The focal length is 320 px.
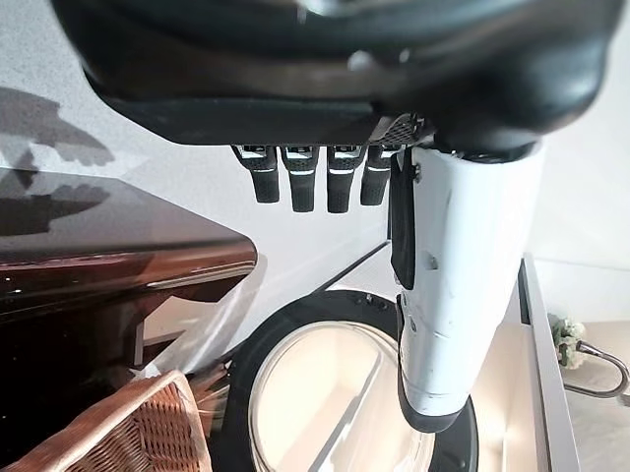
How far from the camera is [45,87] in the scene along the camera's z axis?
0.482m

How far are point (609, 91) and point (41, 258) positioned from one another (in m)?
1.580

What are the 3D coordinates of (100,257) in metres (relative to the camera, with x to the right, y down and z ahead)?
(-0.189, 0.022, 0.267)

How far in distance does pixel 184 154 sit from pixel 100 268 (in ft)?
1.591

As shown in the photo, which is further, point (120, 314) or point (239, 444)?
point (239, 444)

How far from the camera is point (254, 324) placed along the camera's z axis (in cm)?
96.1

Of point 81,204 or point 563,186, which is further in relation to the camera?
point 563,186

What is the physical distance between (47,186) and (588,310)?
180.3 cm

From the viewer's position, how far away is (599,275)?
133.1cm

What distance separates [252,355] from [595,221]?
1.424 metres

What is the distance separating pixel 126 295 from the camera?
0.955 ft

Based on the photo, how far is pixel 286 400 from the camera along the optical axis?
0.583 metres

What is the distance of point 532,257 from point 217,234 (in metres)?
1.428

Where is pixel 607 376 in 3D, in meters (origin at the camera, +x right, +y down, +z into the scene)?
(1.053, 0.541, 1.178)

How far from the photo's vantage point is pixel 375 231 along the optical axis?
168.7 cm

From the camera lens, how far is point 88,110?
1.745 feet

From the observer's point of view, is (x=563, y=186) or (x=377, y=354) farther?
(x=563, y=186)

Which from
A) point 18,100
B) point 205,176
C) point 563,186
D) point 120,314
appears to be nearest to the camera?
point 120,314

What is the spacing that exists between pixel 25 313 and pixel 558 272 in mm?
1704

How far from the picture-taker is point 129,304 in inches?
12.05

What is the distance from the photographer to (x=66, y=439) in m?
0.232

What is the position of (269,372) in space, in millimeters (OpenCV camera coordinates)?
(-99, 249, 559)

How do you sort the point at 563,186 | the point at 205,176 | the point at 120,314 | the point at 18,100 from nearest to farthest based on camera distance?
1. the point at 120,314
2. the point at 18,100
3. the point at 205,176
4. the point at 563,186
